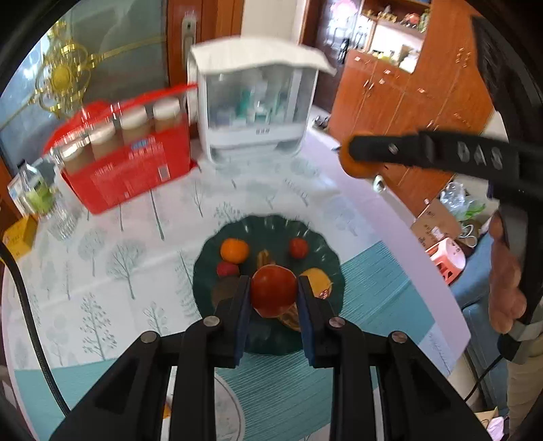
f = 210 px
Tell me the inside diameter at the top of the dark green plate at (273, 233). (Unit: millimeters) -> 220 millimeters.
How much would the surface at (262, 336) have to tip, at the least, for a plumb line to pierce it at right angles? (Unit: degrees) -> 22°.
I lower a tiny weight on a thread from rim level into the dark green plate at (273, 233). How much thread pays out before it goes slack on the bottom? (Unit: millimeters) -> 18 millimeters.
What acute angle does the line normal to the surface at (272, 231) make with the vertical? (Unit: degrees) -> 19°.
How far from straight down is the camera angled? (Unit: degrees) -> 38°.
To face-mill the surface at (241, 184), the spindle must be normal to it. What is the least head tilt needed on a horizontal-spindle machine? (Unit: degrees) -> 90°.
